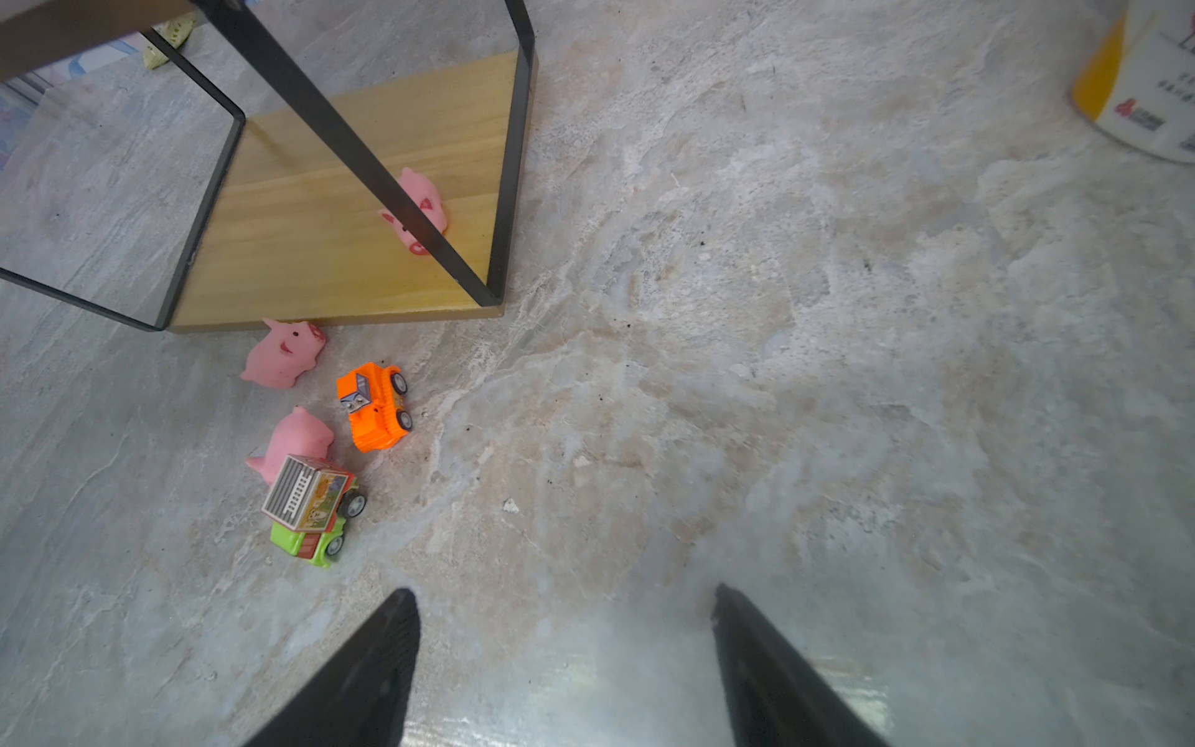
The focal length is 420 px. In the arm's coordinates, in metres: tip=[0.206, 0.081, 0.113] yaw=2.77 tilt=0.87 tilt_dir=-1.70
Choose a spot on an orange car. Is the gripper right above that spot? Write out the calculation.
Orange car: pixel (371, 390)
Spot straight below the gripper: (626, 577)
Gap right in the picture ≈ -0.134 m
Gap up in the picture ≈ 0.090 m
Picture right, in the arm's axes = (cos(yaw), sin(yaw)) = (cos(2.77), sin(2.77)) = (-0.932, 0.363)
Picture up, in the arm's axes = (-sin(yaw), cos(yaw)) = (-0.363, -0.932)
Move = gap right * picture right + gap up * picture up = -0.134 * (-0.932, 0.363) + 0.090 * (-0.363, -0.932) = (0.092, -0.133) m
Goal = tip + move = (0.206, 0.081) + (0.092, -0.133) = (0.298, -0.052) m
Distance to move = sqrt(0.092^2 + (-0.133)^2) = 0.162 m
Lined up (within 0.02 m)? 0.162 >= 0.02, so no
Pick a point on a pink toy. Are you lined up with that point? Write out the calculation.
Pink toy: pixel (284, 353)
Spot straight below the gripper: (626, 577)
Gap right in the picture ≈ -0.203 m
Gap up in the picture ≈ 0.118 m
Picture right, in the arm's axes = (cos(yaw), sin(yaw)) = (cos(2.77), sin(2.77)) = (-0.932, 0.363)
Picture up, in the arm's axes = (-sin(yaw), cos(yaw)) = (-0.363, -0.932)
Move = gap right * picture right + gap up * picture up = -0.203 * (-0.932, 0.363) + 0.118 * (-0.363, -0.932) = (0.146, -0.184) m
Goal = tip + move = (0.206, 0.081) + (0.146, -0.184) = (0.352, -0.103) m
Distance to move = sqrt(0.146^2 + (-0.184)^2) = 0.235 m
Lined up (within 0.02 m)? 0.235 >= 0.02, so no
